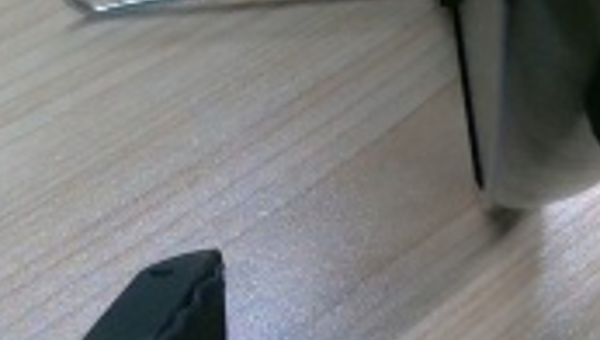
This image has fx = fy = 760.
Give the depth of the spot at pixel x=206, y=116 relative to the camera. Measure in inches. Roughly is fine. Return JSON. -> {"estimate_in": 5}
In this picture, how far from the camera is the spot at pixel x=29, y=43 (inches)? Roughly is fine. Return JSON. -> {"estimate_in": 6}
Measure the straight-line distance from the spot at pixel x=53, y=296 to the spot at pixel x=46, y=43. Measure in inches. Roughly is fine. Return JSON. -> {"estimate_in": 2}
